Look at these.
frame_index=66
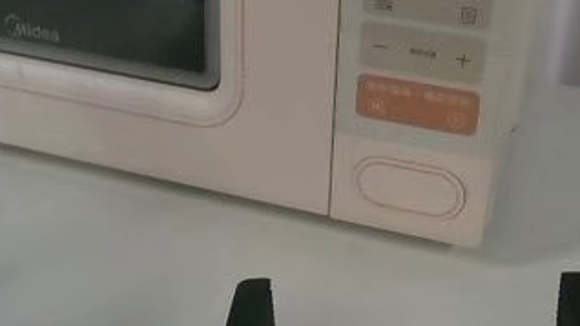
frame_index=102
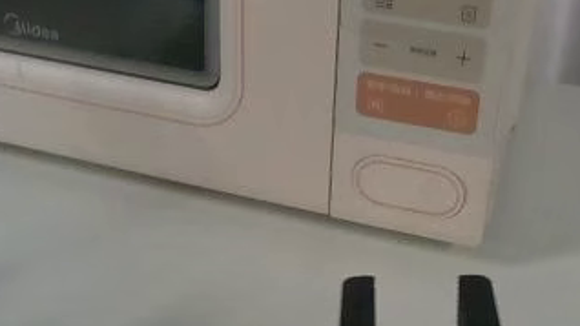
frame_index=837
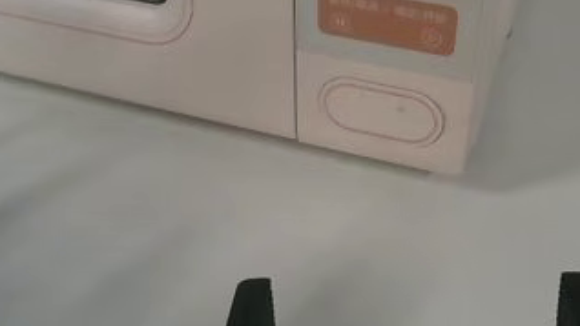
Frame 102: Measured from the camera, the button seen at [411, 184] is 357 mm away.
